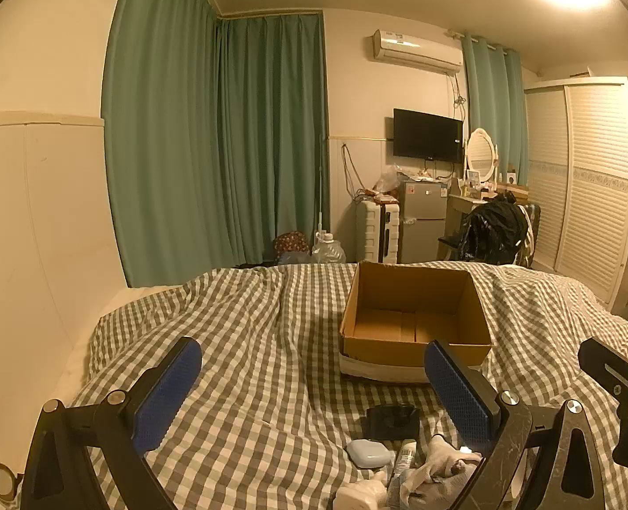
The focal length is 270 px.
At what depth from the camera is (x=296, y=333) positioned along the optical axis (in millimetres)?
473

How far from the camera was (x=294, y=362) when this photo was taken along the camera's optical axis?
392 mm

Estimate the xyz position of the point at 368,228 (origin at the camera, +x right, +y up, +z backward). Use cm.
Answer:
(41.0, 20.0, -201.7)

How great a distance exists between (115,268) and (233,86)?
2012 millimetres

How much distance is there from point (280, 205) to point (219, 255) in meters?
0.724

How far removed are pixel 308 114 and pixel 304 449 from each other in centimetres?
241.5

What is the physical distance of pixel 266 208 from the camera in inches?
95.26

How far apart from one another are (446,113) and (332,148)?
3.968 ft

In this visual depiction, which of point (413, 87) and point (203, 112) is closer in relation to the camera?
point (203, 112)

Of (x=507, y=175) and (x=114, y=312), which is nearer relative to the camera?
(x=114, y=312)

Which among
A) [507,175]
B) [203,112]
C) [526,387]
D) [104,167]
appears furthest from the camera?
[507,175]

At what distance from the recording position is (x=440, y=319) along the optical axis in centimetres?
48.8

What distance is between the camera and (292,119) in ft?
7.258

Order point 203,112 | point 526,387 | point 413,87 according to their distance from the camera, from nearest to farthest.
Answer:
point 526,387 → point 203,112 → point 413,87

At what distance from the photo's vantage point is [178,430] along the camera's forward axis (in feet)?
0.628

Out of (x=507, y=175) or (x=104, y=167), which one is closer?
(x=104, y=167)

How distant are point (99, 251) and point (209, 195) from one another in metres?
1.337

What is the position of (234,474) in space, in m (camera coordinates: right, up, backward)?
(-0.069, -0.191, -0.172)

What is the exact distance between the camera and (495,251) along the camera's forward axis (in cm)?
132.8

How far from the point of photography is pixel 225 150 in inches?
83.25

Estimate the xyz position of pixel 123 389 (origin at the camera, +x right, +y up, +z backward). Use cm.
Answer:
(-21.2, -14.7, -21.8)

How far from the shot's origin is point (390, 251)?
2.085 m

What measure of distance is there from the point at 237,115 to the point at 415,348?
2370 mm
